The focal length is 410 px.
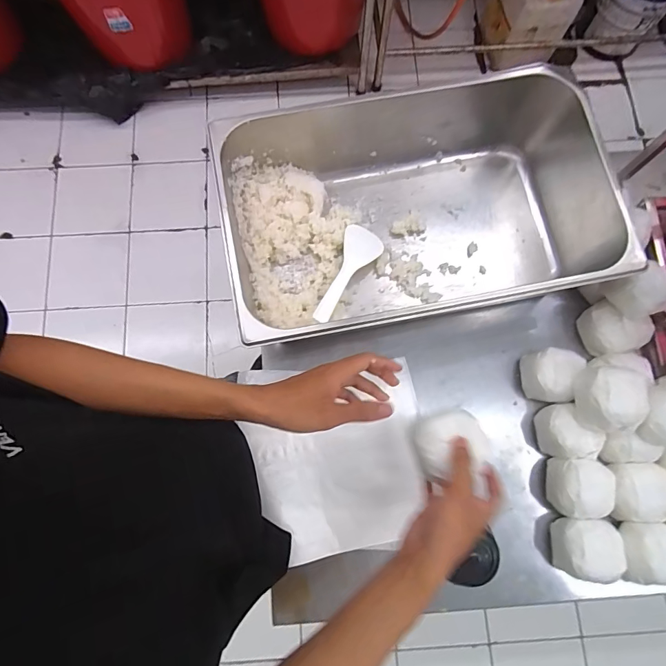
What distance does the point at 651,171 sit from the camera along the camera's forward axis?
0.711m

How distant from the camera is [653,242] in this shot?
2.077 feet

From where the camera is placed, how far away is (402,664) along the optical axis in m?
1.268

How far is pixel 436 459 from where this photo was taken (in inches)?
17.23

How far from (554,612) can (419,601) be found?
1.340 meters

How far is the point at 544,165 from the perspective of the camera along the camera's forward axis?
71.4 centimetres

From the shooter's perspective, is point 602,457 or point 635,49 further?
point 635,49

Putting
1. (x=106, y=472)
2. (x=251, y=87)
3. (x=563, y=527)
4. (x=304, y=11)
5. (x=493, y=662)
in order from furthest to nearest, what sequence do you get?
(x=251, y=87), (x=304, y=11), (x=493, y=662), (x=563, y=527), (x=106, y=472)

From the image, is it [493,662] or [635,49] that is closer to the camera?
[493,662]

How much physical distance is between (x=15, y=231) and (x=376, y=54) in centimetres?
157.3

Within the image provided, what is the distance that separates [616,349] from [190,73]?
173.9 centimetres

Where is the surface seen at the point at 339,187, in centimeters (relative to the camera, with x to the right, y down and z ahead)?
(1.0, -24.0, 69.0)

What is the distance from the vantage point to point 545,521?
1.974ft

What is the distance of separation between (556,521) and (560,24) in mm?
1816

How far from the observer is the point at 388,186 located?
2.305ft

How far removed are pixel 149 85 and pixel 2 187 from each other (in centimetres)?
73.1

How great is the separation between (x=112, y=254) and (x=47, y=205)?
1.156ft

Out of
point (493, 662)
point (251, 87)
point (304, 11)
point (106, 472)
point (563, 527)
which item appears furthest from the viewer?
point (251, 87)

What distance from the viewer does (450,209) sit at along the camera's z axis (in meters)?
0.698

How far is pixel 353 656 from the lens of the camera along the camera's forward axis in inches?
13.34

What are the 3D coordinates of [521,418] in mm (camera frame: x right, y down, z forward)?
(285, 130, 619)

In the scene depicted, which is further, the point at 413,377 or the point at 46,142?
the point at 46,142

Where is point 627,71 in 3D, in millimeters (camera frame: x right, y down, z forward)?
(1293, -1147, 1859)
